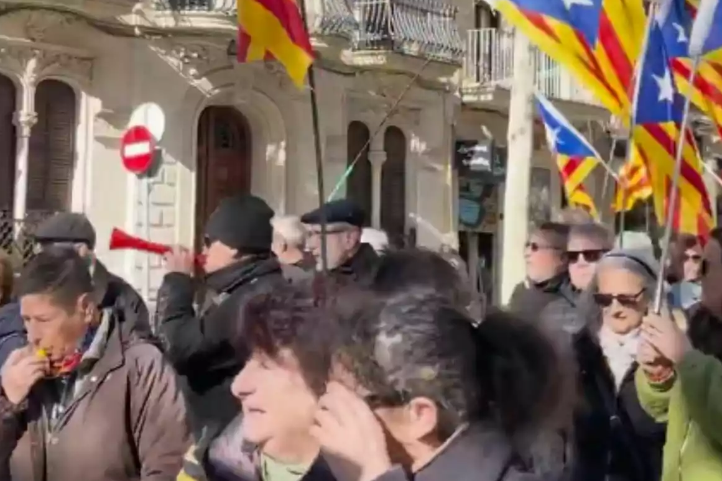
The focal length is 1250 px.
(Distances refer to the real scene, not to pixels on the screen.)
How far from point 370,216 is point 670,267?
43.6 feet

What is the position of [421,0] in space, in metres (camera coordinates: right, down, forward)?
(0.95, -3.77, 19.67)

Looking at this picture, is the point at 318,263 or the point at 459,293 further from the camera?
the point at 318,263

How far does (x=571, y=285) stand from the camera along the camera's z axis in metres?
6.12

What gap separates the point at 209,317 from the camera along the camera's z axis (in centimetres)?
465

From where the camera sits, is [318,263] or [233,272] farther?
[318,263]

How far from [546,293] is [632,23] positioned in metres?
2.05

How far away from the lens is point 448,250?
4.52 meters

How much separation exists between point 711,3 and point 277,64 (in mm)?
12696

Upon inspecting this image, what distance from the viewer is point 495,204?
2183 cm

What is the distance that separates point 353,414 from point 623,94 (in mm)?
5190

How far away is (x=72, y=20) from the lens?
1489 centimetres

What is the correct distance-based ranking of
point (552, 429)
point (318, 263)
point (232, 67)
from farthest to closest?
point (232, 67), point (318, 263), point (552, 429)

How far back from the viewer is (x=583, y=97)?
2365 centimetres

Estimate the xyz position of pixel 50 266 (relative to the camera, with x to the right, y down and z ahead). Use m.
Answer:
(-0.93, 0.08, 3.76)

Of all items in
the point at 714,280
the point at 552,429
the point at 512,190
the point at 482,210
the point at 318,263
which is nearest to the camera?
the point at 714,280

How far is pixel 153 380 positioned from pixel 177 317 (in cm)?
111

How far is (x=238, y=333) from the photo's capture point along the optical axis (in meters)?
3.12

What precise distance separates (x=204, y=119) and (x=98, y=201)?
228 cm

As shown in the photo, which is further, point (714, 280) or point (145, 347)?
point (145, 347)

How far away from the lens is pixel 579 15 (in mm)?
7432

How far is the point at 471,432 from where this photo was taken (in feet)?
8.11

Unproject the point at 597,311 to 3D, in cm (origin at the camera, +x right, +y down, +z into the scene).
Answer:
(93, 28, 492)
